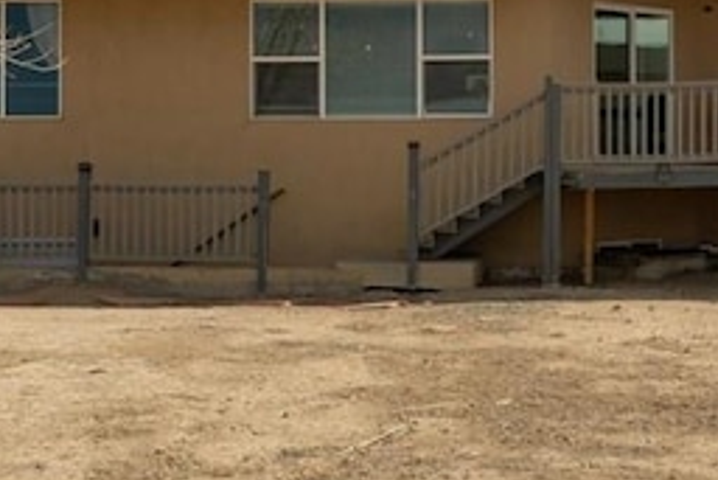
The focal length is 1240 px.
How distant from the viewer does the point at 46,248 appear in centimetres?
1353

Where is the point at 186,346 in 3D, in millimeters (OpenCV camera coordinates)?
(-1271, 780, 9717)

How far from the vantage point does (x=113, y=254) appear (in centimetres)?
1382

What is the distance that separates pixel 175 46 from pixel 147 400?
6.71 m

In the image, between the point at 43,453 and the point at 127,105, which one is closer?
the point at 43,453

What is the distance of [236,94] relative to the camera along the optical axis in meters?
13.7

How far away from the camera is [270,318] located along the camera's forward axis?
1110 cm

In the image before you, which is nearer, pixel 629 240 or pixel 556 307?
pixel 556 307

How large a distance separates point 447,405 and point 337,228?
628 centimetres

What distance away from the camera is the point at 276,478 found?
6.03m

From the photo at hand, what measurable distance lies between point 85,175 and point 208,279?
5.38ft

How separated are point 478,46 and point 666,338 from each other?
15.8 ft

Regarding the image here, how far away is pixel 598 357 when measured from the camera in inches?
347

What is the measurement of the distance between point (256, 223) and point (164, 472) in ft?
23.2

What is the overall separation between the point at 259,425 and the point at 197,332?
11.1ft

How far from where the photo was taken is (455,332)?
395 inches

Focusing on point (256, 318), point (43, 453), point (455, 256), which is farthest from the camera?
point (455, 256)

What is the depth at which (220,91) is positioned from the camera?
45.0ft

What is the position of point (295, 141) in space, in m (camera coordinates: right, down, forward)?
(-0.67, -1.07, 13.59)

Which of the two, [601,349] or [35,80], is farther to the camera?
[35,80]

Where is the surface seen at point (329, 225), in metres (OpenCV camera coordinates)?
(-0.30, -0.16, 13.60)

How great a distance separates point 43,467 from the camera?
6368mm

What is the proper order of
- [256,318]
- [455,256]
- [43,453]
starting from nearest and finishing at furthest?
[43,453], [256,318], [455,256]
